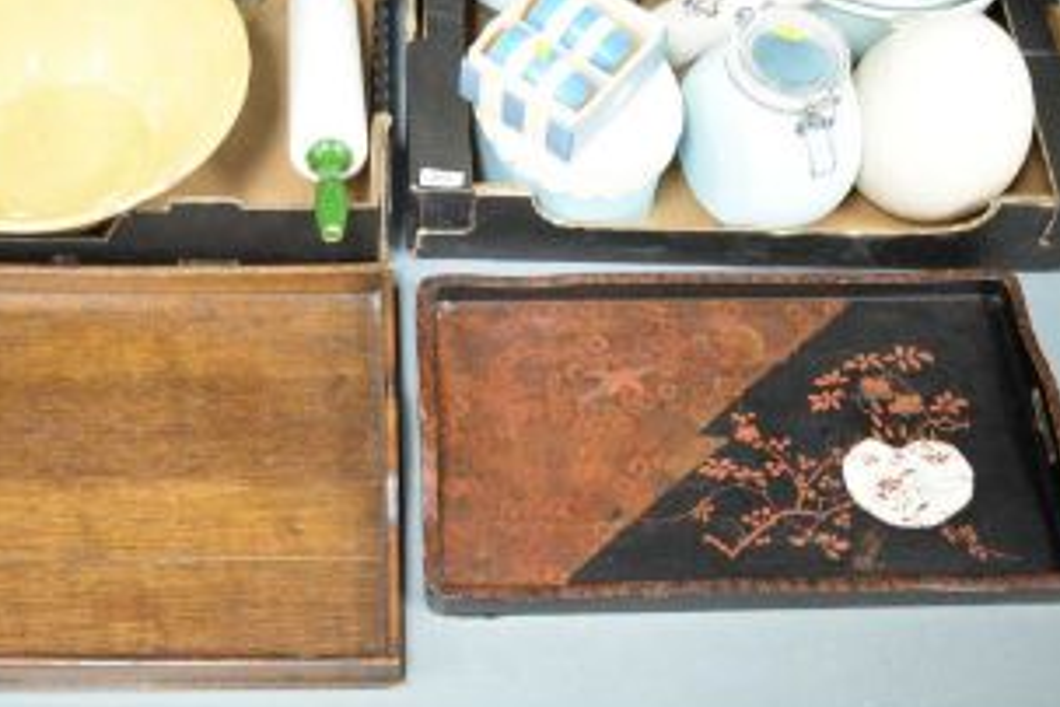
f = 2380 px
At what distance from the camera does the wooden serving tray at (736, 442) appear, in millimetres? 1816 mm
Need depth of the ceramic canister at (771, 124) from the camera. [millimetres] 1788 mm
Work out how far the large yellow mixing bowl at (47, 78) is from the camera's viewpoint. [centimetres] 192.8 cm
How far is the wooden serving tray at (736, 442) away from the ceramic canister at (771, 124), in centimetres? 24.4 cm
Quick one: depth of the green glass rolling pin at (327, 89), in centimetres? 189.5 cm
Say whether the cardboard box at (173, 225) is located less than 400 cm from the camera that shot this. yep
